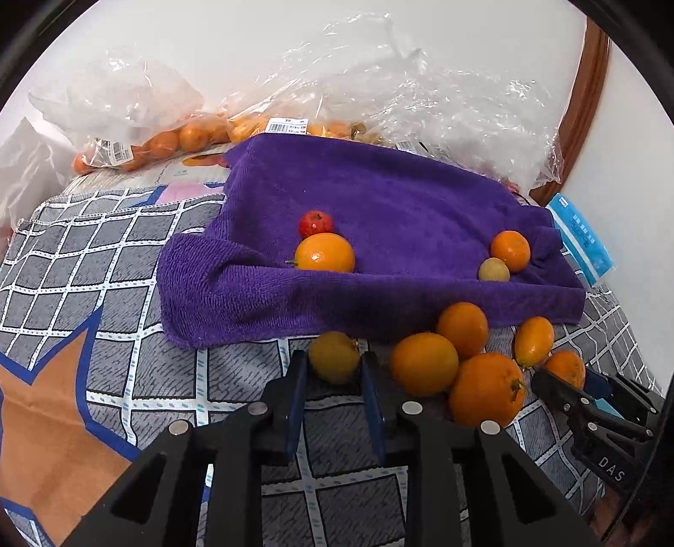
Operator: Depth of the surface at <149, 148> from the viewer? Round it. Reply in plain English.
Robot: The depth is 0.23m.
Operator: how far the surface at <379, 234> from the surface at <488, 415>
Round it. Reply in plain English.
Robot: I'd say 0.15m.
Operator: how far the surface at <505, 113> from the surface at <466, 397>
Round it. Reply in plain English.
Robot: Just about 0.34m.
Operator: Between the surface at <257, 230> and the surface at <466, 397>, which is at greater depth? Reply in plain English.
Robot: The surface at <257, 230>, it's more distant.
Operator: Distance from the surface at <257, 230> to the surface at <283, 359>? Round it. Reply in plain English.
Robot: That's roughly 0.08m.
